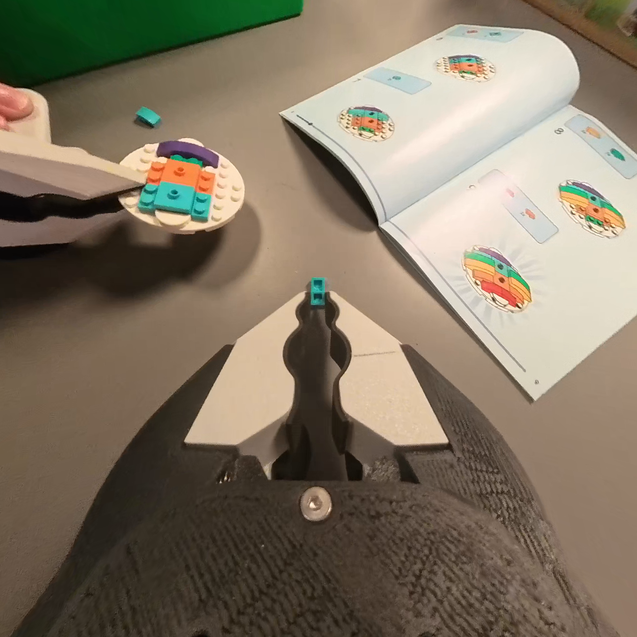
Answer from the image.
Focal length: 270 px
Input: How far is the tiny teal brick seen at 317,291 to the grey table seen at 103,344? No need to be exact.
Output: 12 centimetres.
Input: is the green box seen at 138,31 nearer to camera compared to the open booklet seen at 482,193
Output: No.
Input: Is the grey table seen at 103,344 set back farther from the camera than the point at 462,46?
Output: No.
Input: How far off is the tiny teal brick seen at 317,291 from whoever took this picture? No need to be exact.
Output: 15 centimetres.
